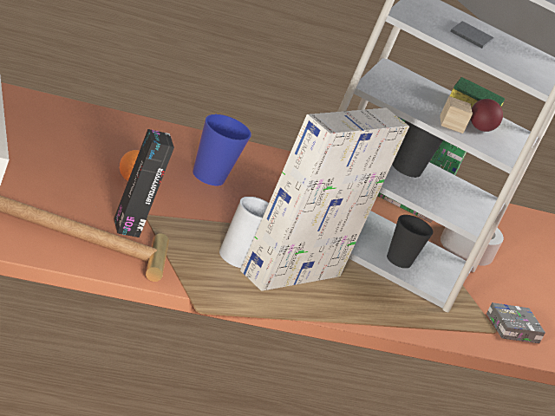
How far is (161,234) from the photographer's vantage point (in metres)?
2.822

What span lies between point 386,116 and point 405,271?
0.348 m

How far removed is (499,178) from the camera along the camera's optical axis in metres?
5.874

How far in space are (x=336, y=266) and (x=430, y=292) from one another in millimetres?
189

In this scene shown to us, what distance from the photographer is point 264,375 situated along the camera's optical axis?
14.175 ft

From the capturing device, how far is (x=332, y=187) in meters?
2.791

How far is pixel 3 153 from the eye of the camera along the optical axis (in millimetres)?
2541

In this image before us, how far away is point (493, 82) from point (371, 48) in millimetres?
3795

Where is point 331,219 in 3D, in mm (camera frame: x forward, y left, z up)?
(2847, -90, -19)

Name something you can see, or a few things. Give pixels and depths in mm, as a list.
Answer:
- mug [243, 230]: 2844 mm
- ball [486, 115]: 2927 mm

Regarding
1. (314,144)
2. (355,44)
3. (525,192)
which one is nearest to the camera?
(314,144)

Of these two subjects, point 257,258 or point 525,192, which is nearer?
point 257,258

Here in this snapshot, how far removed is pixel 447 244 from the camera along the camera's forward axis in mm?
3214

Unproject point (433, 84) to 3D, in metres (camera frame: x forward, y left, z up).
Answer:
(3.064, -0.277, 0.220)

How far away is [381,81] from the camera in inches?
117.64

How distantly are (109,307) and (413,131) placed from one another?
1.530 metres

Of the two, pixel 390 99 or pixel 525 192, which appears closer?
pixel 390 99

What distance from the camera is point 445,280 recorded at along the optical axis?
10.101 ft
